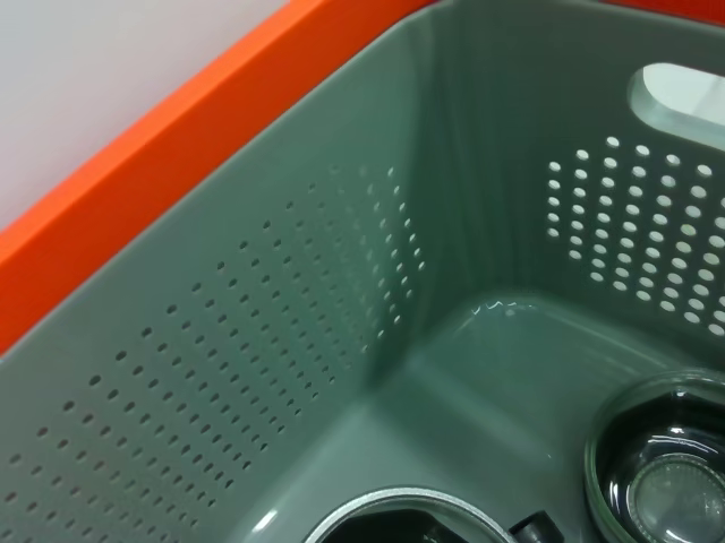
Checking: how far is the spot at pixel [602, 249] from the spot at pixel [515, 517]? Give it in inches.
4.5 inches
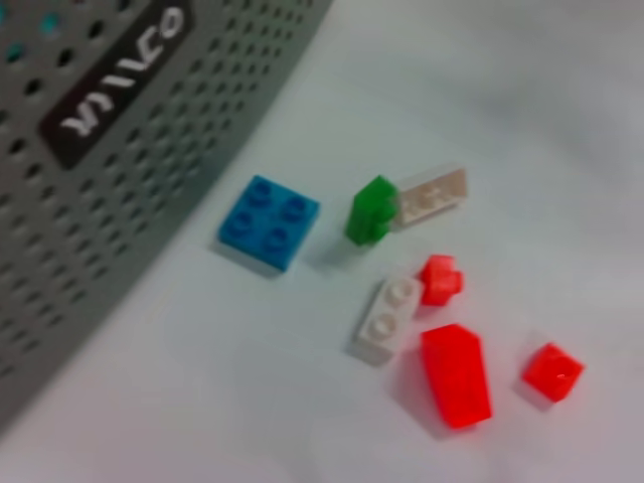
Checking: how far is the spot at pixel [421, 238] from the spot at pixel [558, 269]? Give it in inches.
2.3 inches
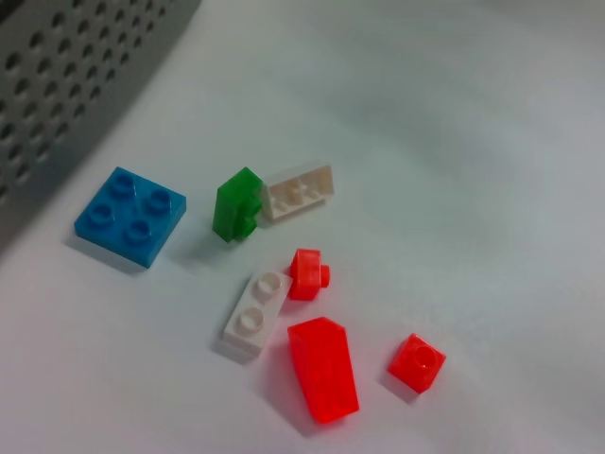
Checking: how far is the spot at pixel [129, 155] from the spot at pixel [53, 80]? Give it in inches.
2.6 inches
